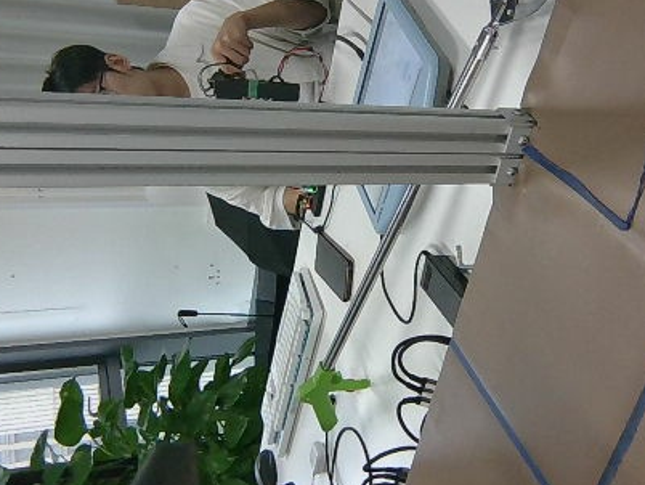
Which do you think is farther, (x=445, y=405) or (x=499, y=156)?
(x=445, y=405)

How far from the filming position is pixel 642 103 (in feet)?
1.691

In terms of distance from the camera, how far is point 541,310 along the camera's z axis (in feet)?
2.104

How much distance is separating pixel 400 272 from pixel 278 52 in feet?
2.129

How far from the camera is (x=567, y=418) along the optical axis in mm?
617

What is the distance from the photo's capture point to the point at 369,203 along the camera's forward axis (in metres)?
1.099

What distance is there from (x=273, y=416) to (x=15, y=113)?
48.42 inches

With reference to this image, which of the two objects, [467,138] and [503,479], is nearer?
[467,138]

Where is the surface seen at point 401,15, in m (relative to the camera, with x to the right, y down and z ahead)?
(0.104, -0.299, 0.962)

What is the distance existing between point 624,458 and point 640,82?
0.909 feet

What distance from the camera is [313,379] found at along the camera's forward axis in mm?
1144

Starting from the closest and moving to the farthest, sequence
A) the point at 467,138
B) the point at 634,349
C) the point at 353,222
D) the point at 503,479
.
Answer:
1. the point at 634,349
2. the point at 467,138
3. the point at 503,479
4. the point at 353,222

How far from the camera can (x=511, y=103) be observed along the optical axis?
2.610 ft

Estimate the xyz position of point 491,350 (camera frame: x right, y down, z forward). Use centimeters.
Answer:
(16.3, 10.4, 71.9)

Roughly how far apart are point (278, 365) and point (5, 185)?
110.2 cm

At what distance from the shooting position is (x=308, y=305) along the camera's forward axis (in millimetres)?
1395

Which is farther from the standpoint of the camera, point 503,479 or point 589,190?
point 503,479

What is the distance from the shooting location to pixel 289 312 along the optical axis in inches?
58.72

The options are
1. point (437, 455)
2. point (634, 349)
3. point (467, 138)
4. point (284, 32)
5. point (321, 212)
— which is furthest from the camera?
point (284, 32)

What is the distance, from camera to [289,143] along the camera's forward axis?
56.6 cm

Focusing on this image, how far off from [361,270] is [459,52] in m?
0.421

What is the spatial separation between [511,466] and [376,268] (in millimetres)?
356

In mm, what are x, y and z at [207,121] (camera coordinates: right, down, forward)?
(-83, -87, 538)
